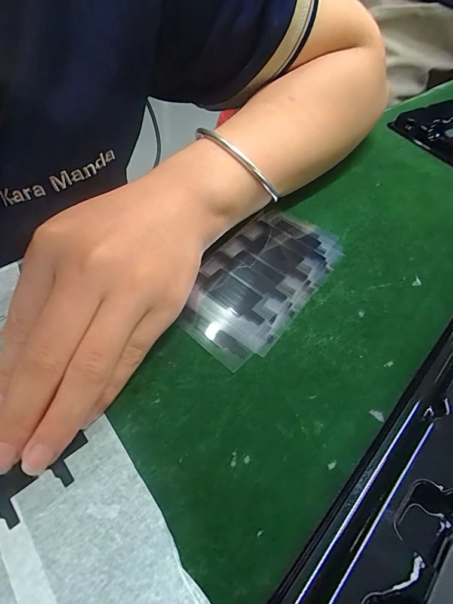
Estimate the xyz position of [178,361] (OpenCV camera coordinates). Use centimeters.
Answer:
(-2.3, 2.9, 16.9)

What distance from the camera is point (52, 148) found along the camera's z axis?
192 mm

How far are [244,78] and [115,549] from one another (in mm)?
263

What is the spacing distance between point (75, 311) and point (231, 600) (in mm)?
116

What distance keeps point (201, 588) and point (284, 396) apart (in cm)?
7.8

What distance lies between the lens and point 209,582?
0.12 meters

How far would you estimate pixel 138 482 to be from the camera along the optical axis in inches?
5.36

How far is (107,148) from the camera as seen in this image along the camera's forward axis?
0.676 ft

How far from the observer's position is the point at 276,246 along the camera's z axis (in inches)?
8.71

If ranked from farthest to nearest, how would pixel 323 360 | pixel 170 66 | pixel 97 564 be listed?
1. pixel 170 66
2. pixel 323 360
3. pixel 97 564

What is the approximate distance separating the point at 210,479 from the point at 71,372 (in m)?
0.07

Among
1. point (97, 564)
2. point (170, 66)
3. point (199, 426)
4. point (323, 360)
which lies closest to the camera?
point (97, 564)

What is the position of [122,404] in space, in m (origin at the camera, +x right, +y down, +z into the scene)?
(-0.046, 0.046, 0.153)

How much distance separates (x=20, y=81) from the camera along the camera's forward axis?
0.564 feet

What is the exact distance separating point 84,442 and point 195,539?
5.9cm

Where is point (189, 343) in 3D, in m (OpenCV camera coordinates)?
(-0.019, 0.021, 0.176)

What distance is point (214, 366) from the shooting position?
16.8 cm

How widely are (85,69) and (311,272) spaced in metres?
0.16

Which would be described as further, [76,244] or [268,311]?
[268,311]

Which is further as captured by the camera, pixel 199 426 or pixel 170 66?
pixel 170 66

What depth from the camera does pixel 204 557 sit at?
0.12 metres

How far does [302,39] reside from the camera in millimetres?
217

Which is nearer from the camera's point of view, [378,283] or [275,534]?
[275,534]
